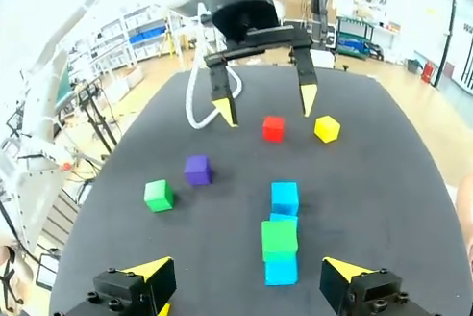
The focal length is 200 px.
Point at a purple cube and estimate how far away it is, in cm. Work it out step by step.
Position in the image: (198, 171)
Endpoints: (197, 155), (197, 185)
Size in pixels = 185 - 155 = 30 px
Real size ≈ 4.2 cm
Distance = focal length · real size / size in pixels = 200 · 4.2 / 30 = 28.0 cm
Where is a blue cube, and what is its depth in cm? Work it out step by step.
Position in the image: (284, 191)
Endpoints: (272, 198), (298, 198)
Size in pixels = 298 - 272 = 26 px
Real size ≈ 3.0 cm
Distance = focal length · real size / size in pixels = 200 · 3.0 / 26 = 23.1 cm
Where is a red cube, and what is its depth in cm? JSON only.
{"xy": [273, 128], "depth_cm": 31.2}
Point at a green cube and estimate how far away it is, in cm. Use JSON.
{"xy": [158, 192], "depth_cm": 24.4}
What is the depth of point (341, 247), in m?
0.221
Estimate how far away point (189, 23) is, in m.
1.865
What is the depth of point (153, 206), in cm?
24.9
